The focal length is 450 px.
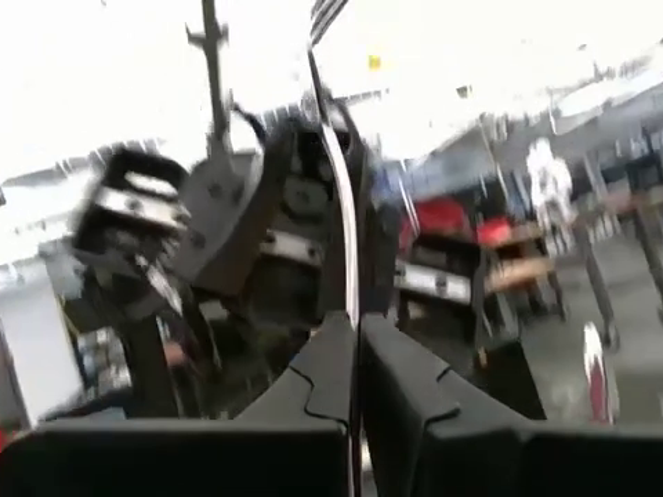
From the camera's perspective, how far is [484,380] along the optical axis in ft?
7.80

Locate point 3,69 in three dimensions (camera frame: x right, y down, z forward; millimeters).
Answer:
(-2019, -1100, 2646)

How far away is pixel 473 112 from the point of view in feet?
14.43

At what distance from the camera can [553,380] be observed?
299.3 cm

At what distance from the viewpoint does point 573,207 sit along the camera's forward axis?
345.3cm

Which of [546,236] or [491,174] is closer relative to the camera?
[546,236]

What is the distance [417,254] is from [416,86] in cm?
432.4

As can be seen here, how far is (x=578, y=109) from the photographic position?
14.902ft

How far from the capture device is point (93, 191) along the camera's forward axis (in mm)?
189

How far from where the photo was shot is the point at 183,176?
8.09 inches

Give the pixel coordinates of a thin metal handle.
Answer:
(339, 180)

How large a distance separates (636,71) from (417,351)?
5.67 metres

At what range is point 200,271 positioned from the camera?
0.17 m

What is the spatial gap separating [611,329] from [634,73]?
2783mm

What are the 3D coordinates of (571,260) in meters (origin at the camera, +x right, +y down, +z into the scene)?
(1.860, 0.092, 3.538)

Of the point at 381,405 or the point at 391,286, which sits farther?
the point at 391,286

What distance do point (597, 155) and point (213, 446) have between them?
5.29 m

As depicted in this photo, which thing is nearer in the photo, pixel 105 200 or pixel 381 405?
pixel 381 405
